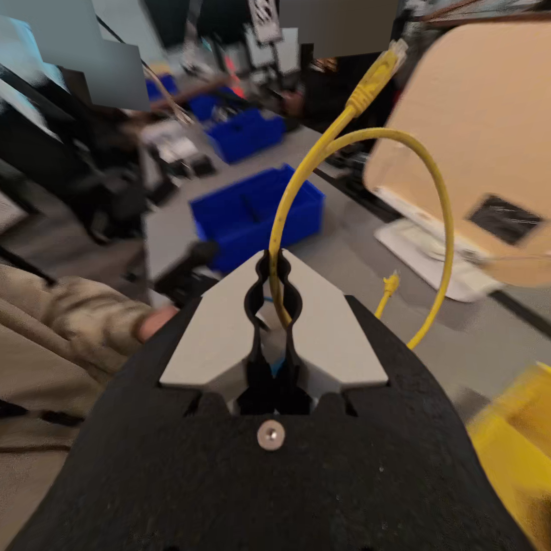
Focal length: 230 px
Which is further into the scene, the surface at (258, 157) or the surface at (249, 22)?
the surface at (249, 22)
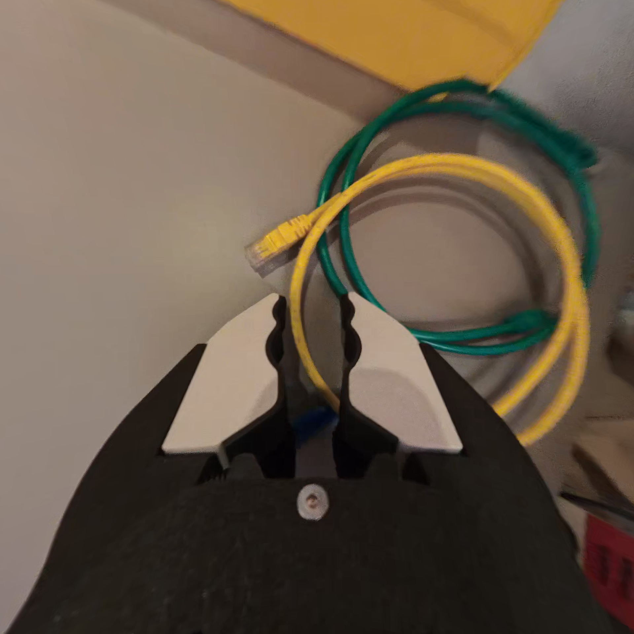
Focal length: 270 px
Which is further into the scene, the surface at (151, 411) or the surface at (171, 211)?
the surface at (171, 211)
